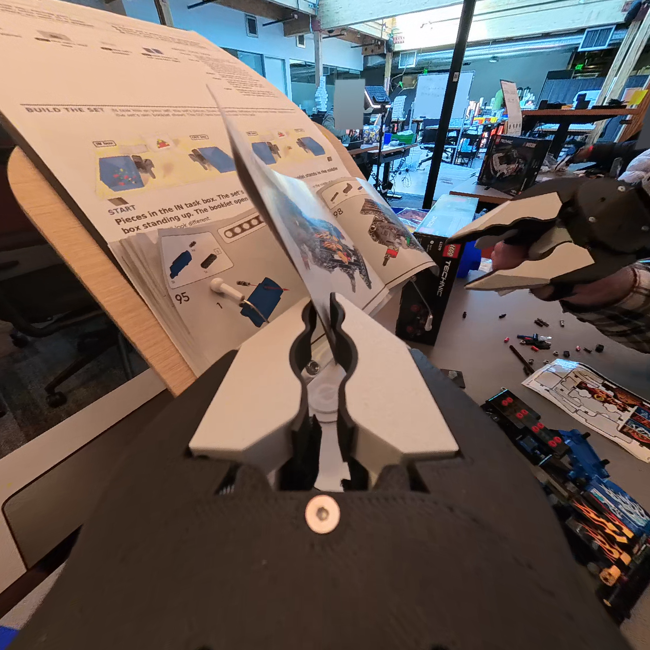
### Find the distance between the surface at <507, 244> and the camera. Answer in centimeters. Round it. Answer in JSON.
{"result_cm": 29}

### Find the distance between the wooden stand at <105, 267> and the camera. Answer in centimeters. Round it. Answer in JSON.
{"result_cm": 16}

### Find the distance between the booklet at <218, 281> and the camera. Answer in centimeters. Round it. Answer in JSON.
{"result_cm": 19}

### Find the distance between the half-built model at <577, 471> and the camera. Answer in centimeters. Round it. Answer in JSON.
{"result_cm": 25}

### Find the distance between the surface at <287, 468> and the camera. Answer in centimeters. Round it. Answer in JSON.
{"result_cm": 30}

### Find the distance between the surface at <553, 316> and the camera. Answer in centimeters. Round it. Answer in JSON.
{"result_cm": 55}

